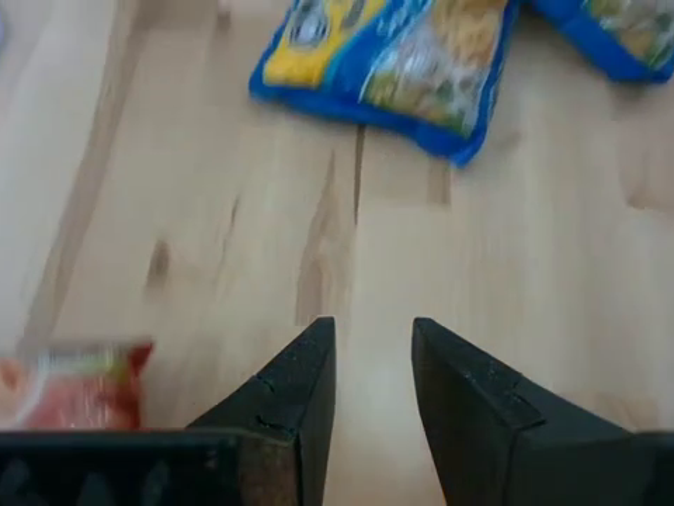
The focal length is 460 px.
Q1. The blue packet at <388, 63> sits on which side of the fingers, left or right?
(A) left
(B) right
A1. B

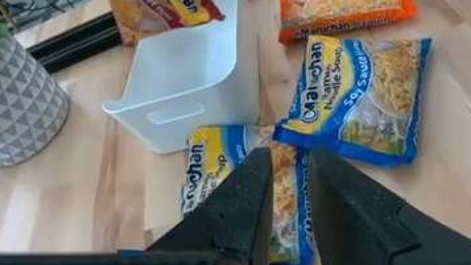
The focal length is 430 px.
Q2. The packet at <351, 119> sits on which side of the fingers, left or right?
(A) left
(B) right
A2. B

